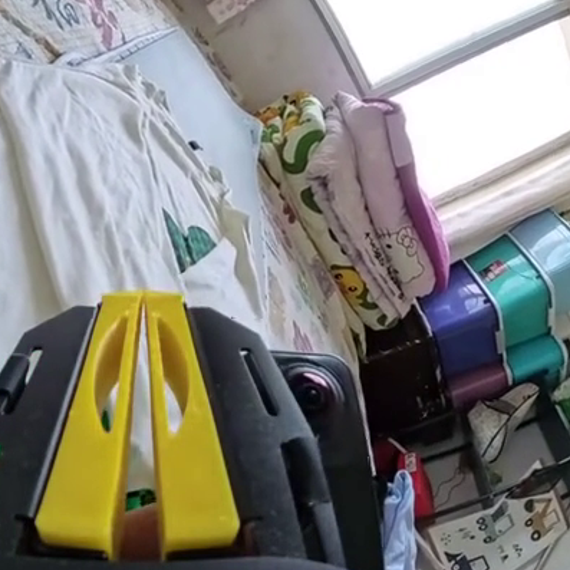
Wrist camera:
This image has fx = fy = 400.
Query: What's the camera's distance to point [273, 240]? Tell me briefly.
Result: 107.3 centimetres or so.
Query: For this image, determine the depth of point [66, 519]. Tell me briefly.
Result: I'd estimate 5.4 centimetres.
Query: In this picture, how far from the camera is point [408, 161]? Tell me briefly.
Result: 142.1 centimetres from the camera.
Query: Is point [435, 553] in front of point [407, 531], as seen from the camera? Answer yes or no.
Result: No.
